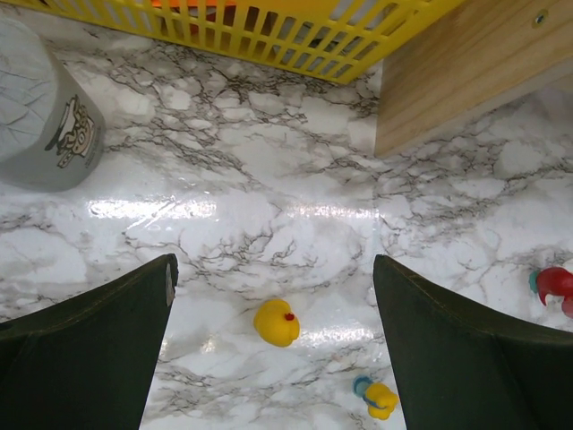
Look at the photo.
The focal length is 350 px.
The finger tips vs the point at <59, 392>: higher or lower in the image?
Higher.

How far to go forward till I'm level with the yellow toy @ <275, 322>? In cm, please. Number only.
5.0

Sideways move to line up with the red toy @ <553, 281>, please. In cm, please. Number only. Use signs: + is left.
-31.5

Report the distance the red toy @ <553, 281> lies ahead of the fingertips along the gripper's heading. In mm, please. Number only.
122

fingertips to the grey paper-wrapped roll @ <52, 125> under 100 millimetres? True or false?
False.

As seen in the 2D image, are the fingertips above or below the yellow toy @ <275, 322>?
Above.

